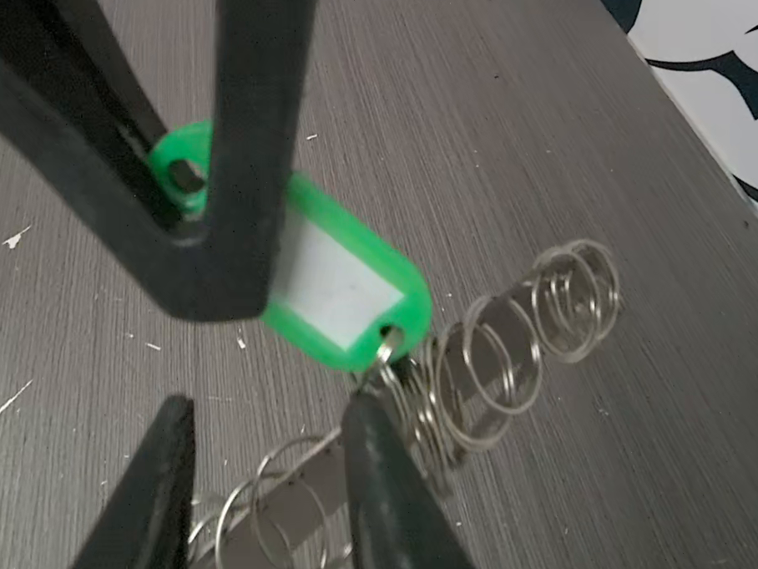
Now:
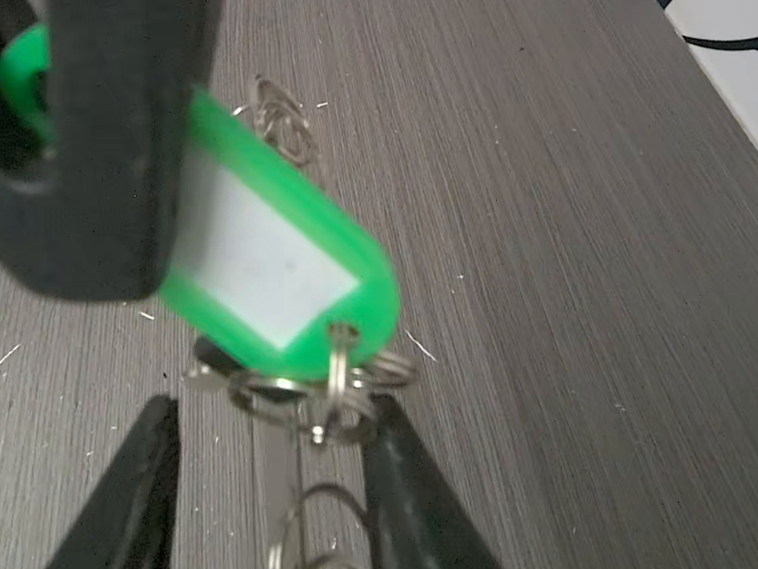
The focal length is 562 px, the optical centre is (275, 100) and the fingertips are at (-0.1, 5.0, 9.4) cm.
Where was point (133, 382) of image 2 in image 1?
[143, 411]
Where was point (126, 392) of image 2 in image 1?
[136, 421]
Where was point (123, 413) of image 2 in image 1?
[134, 440]
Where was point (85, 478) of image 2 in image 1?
[99, 504]
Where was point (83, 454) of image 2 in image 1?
[97, 483]
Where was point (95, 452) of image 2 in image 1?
[109, 480]
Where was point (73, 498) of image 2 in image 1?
[88, 525]
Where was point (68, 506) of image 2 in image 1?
[82, 534]
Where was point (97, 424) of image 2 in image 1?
[110, 454]
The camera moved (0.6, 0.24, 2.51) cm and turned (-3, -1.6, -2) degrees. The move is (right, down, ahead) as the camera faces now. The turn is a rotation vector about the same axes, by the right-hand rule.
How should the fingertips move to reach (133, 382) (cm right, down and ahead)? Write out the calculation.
In image 1: (143, 411)
Lens distortion: small
With the camera's turn undone = (143, 411) rotated by (3, 1.6, 2) degrees = (153, 368)
Parallax in x = 153 - 133 = 20 px
Pixels from centre = 153 - 275 = -122 px
Depth = (focal length * move right - pixels from centre * move ahead) / parallax = (562 * 0.6 - (-122) * 2.51) / 20 = (337.2 - (-306.22)) / 20 = 643.42 / 20 = 32.2 cm
Right of the camera: about -8.1 cm
Down from the camera: about 15.1 cm
Offset = (right, down, depth) - fingertips = (-8.1, 15.1, 32.2) - (-0.1, 5.0, 9.4) = (-8.0, 10.1, 22.8) cm
Between the fingers? no
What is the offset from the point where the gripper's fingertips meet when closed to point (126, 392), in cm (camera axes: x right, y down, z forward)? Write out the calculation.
In image 1: (136, 421)
Lens distortion: small
With the camera's turn undone = (136, 421) rotated by (3, 1.6, 2) degrees = (146, 377)
Parallax in x = 146 - 126 = 20 px
Pixels from centre = 146 - 275 = -129 px
Depth = (focal length * move right - pixels from centre * move ahead) / parallax = (562 * 0.6 - (-129) * 2.51) / 20 = (337.2 - (-323.79)) / 20 = 660.99 / 20 = 33.0 cm
Right of the camera: about -8.7 cm
Down from the camera: about 16.0 cm
Offset = (right, down, depth) - fingertips = (-8.7, 16.0, 33.0) - (-0.1, 5.0, 9.4) = (-8.6, 11.0, 23.6) cm
Between the fingers? no
